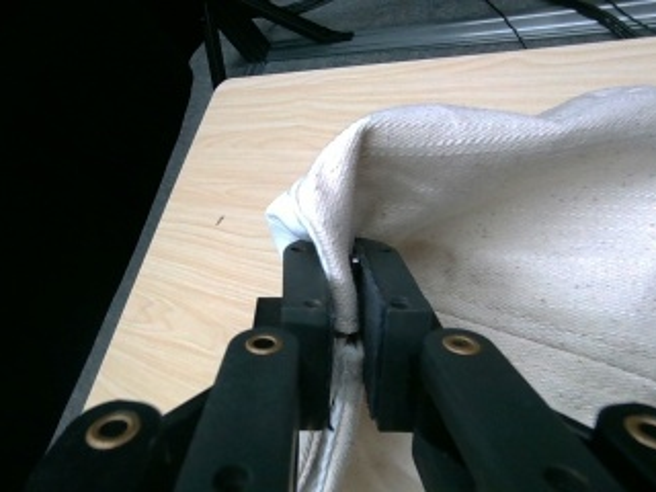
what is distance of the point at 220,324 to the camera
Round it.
about 49 cm

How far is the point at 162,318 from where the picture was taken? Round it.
about 53 cm

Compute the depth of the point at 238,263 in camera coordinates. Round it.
about 51 cm

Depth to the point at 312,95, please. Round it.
about 55 cm

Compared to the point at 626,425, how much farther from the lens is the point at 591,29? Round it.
about 107 cm

